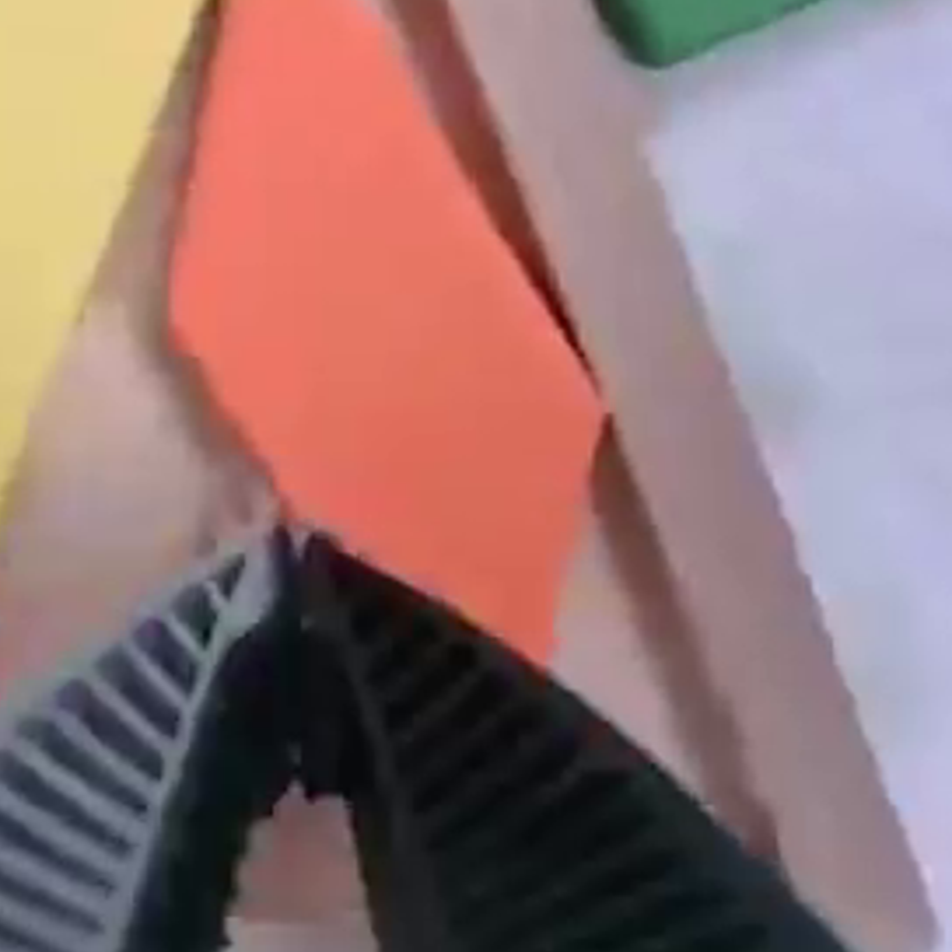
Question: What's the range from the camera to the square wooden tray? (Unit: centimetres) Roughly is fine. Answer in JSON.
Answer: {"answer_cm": 12}

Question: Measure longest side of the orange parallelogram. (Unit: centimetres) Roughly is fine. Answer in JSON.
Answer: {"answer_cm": 5}

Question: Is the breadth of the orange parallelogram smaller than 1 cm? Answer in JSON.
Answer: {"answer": false}

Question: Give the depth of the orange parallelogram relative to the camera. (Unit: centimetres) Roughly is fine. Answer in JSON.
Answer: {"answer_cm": 12}

